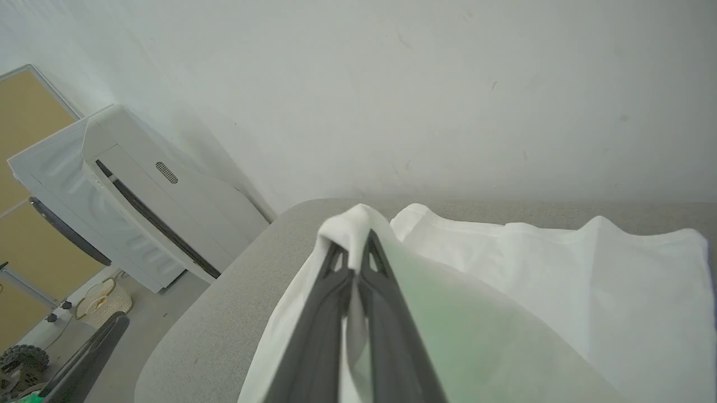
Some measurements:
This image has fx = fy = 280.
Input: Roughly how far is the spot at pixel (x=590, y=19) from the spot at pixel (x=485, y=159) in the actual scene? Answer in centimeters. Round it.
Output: 23
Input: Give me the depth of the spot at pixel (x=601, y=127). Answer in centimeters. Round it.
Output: 39
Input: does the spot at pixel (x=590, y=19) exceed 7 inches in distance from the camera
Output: Yes
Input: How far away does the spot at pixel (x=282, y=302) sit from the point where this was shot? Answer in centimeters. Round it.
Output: 40
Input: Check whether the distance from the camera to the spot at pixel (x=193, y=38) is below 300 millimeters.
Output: No
